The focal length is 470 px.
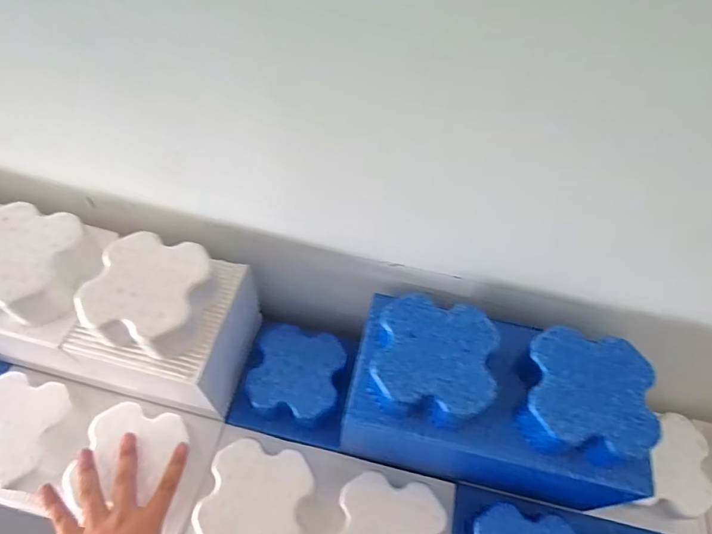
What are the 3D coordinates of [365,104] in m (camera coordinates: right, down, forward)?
(0.021, -0.377, 1.080)

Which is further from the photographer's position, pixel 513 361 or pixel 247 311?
pixel 247 311

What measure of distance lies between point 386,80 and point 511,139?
315 millimetres

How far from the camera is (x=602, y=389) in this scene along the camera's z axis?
435 millimetres

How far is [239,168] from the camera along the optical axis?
102.4 cm

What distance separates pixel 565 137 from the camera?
95.1 cm

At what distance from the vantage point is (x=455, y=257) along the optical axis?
110.0 cm

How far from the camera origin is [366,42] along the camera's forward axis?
3.408 ft

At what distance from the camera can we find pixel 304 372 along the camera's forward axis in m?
0.596

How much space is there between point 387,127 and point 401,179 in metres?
0.127

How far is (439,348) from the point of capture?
457 millimetres

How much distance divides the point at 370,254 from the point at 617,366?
0.754 meters

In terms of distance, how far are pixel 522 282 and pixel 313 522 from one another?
660 mm

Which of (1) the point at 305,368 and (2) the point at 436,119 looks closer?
(1) the point at 305,368

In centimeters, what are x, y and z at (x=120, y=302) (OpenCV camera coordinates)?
(-23.6, 3.6, 46.8)

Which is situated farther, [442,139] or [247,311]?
[442,139]

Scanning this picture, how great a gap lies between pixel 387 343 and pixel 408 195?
2.364ft

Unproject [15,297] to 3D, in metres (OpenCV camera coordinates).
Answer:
(-0.344, 0.031, 0.470)

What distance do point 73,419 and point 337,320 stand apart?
0.343 m

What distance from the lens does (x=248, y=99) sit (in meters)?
1.007

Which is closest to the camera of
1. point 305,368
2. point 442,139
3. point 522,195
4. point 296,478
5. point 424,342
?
point 424,342

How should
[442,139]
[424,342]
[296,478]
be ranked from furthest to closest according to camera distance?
1. [442,139]
2. [296,478]
3. [424,342]

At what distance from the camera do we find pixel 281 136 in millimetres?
1066
